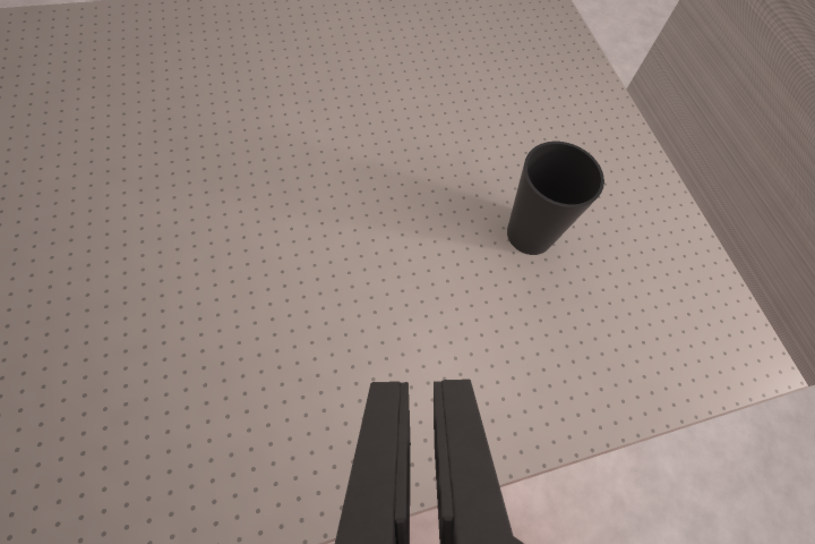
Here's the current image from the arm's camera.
The cup has a depth from the camera of 45.9 centimeters.
The point at (443, 366) has a depth from the camera of 42.6 centimeters.
The point at (237, 347) has a depth from the camera of 41.5 centimeters.
The point at (127, 491) has a depth from the camera of 35.8 centimeters.
Taken left-right from the claw, the point at (127, 491) is located 22.6 centimeters left.
The side-to-side move that centers the gripper on the cup is 14.2 centimeters right.
Relative to the end effector, the point at (443, 366) falls on the right.
